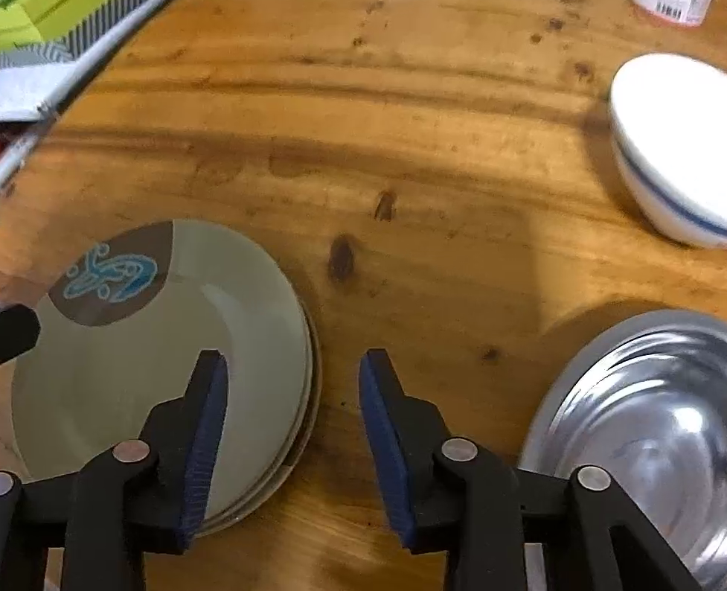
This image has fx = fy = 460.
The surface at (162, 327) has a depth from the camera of 0.197m.
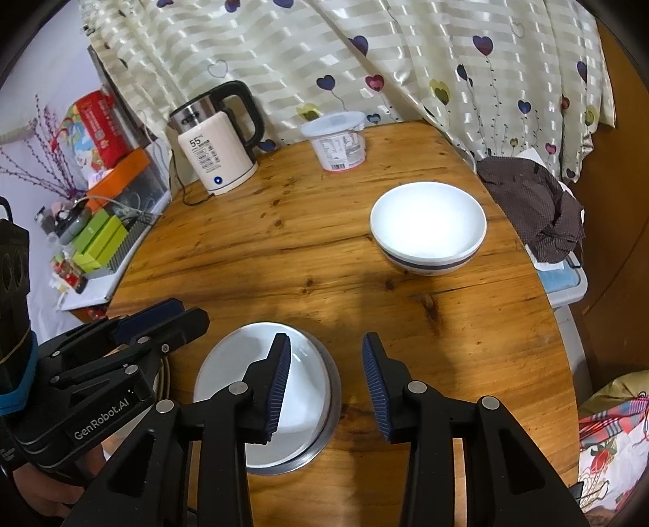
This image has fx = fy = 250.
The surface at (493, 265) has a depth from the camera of 0.224m.
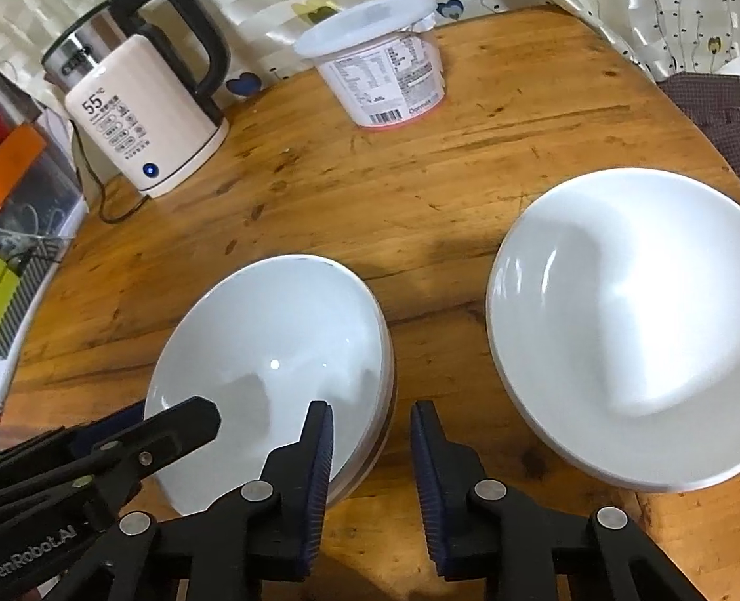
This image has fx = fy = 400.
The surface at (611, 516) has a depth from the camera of 0.062m.
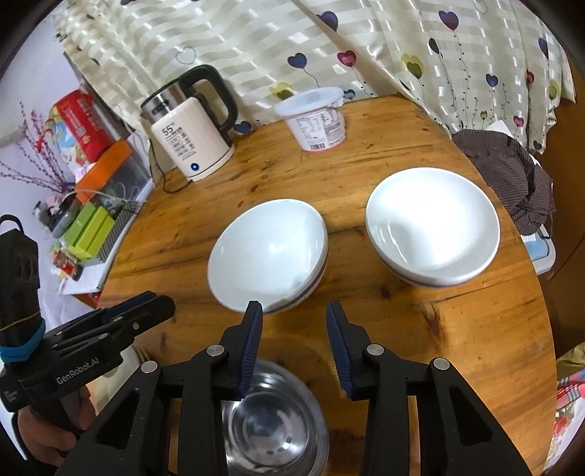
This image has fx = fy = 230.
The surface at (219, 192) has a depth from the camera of 0.401m.
